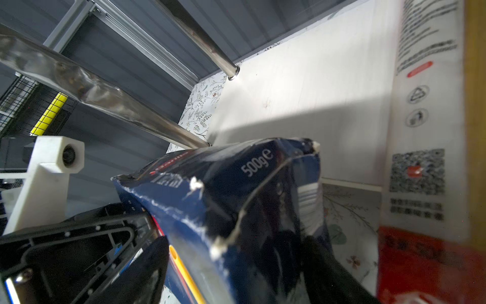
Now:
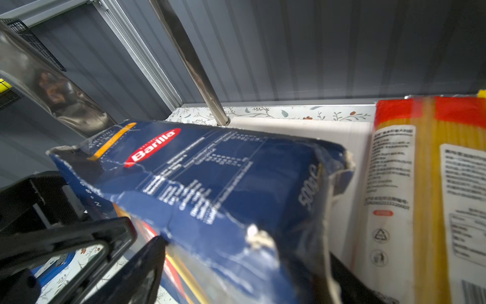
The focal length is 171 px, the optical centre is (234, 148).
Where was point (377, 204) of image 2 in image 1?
[411, 64]
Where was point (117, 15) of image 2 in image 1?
[115, 14]
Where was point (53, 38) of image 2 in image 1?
[77, 59]
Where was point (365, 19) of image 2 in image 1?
out of view
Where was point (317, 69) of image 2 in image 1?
out of view
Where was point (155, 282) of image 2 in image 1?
on the gripper
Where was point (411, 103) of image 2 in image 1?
out of view
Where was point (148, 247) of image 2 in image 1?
on the gripper
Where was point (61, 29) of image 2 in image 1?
[80, 48]
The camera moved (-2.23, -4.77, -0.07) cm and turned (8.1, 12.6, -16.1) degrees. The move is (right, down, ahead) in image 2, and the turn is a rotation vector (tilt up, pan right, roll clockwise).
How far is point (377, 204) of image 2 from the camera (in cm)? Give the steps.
Same point in image 1: (411, 64)
Lens distortion: small, but non-square pixels can throw off triangulation
Depth ≈ 14.5 cm
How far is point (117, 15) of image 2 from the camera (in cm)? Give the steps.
Same point in image 1: (115, 14)
Lens distortion: small, but non-square pixels can throw off triangulation
Depth ≈ 51.0 cm
